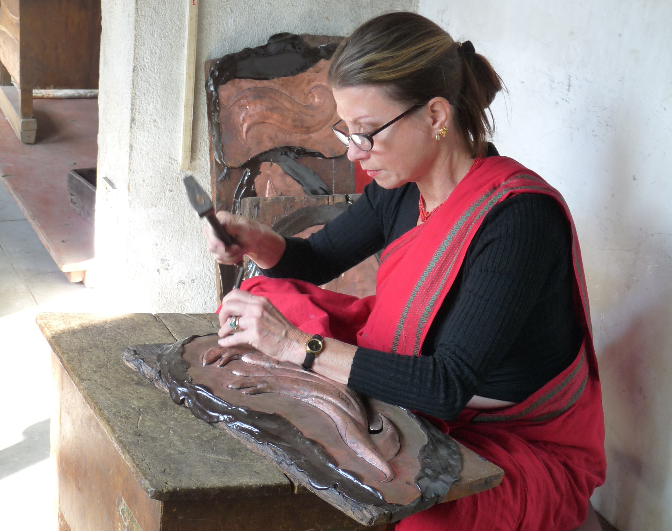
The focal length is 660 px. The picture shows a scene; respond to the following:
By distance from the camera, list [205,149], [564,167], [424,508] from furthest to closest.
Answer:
[205,149] > [564,167] > [424,508]

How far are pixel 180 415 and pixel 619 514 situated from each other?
1554 millimetres

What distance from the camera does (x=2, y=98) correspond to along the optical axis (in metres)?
5.65

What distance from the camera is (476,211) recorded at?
1425 mm

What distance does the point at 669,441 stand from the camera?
1.91 meters

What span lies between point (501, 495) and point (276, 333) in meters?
0.55

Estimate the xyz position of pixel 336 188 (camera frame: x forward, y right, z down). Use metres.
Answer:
(3.03, 0.00, -0.35)

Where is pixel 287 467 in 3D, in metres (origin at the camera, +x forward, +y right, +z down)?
(1.12, -0.08, 0.35)

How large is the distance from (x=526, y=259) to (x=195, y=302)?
1955 mm

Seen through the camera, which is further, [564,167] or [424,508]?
[564,167]

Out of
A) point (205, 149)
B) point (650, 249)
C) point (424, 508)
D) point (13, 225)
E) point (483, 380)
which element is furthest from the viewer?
point (13, 225)

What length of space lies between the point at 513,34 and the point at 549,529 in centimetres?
187

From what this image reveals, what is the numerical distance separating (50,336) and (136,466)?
0.63 meters

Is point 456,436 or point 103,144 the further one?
point 103,144

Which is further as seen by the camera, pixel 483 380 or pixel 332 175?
pixel 332 175

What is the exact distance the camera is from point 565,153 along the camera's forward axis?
2314 mm

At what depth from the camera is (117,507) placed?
50.7 inches

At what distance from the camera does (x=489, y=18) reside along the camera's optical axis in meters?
2.70

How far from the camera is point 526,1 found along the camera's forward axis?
2465 mm

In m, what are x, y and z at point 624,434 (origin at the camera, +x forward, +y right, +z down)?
(2.08, 0.91, 0.54)

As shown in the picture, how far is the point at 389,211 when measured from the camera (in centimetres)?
183

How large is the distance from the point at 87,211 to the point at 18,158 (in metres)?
1.24

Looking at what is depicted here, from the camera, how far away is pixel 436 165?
156 centimetres
